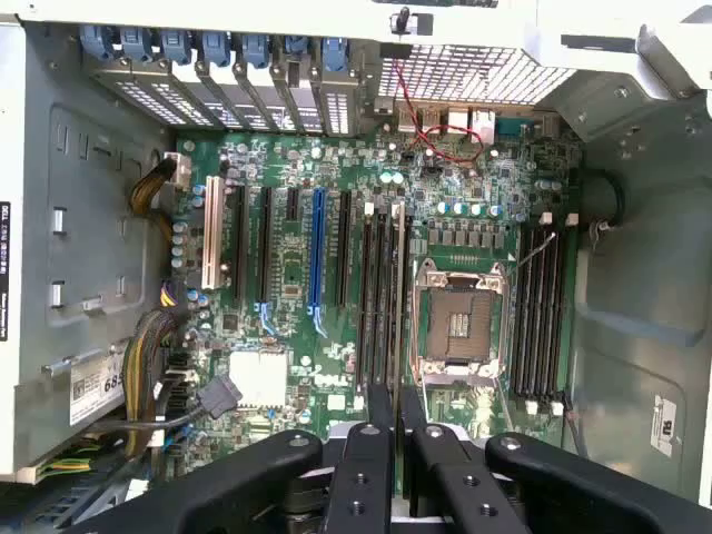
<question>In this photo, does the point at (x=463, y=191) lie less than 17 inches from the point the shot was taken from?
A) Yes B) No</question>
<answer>A</answer>
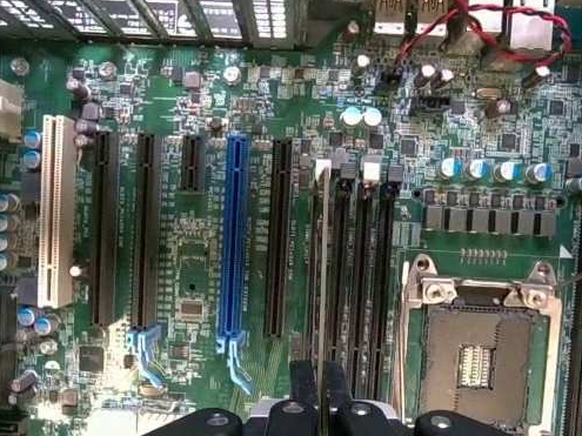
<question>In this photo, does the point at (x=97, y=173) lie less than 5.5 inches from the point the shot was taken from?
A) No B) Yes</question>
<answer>A</answer>
